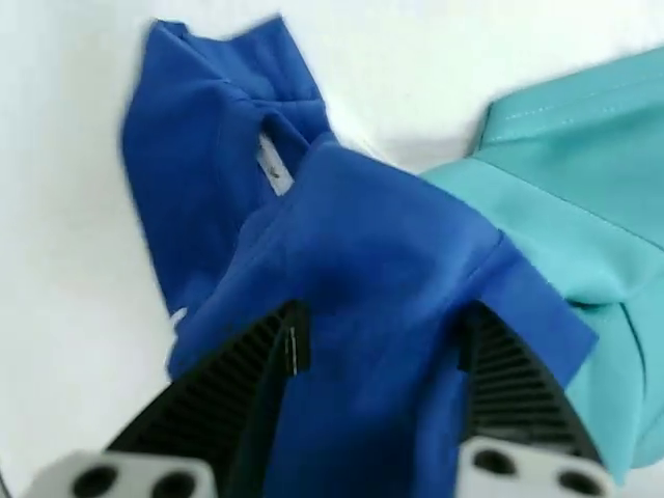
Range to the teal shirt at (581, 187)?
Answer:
I'd say 17.1 centimeters.
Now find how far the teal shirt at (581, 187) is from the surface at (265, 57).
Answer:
Close to 13.0 centimeters.
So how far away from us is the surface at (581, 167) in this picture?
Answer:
It's 17.0 centimeters away.
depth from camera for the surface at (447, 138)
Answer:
18.3 centimeters from the camera.
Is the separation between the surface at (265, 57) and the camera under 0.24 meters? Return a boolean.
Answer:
True
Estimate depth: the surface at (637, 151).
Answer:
Roughly 16.6 centimeters from the viewpoint.
